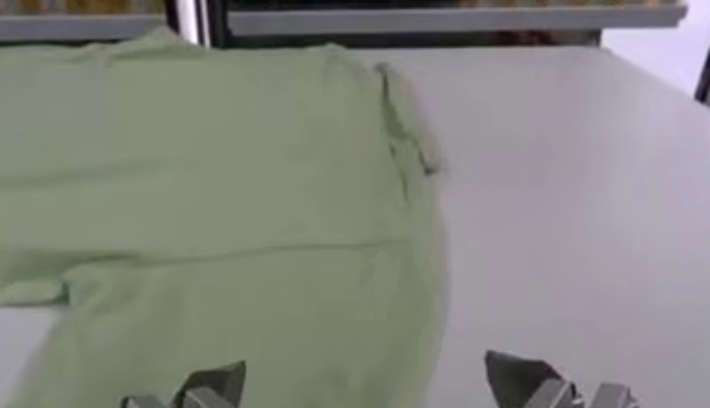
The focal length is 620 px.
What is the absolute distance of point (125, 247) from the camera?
0.340 m

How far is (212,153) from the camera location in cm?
44.8

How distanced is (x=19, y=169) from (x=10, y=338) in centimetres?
17.5

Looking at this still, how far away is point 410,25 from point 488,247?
0.858m

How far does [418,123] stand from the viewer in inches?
19.74

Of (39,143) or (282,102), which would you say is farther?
(282,102)

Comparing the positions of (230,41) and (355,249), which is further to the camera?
(230,41)

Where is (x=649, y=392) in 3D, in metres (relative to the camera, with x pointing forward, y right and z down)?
(0.262, 0.129, 0.082)

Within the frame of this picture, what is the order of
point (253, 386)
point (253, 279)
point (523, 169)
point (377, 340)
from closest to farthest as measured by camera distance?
point (253, 386)
point (377, 340)
point (253, 279)
point (523, 169)

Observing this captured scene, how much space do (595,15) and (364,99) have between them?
2.688 feet

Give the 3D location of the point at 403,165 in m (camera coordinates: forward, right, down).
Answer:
(0.441, 0.034, -0.027)

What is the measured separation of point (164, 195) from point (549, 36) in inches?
46.44

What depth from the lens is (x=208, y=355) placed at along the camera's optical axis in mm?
271

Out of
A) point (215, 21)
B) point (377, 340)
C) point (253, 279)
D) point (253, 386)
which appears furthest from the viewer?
point (215, 21)

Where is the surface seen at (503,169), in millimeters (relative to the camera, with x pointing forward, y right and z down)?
(443, 106, -24)

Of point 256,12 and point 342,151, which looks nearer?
point 342,151

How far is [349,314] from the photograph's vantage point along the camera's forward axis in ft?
0.984

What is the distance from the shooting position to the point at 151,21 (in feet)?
3.488

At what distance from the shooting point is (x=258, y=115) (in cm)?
50.9

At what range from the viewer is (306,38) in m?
1.305

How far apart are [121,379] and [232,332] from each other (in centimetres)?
5.3

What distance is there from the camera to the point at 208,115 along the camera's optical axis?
505 millimetres

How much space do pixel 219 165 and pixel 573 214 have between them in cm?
23.9
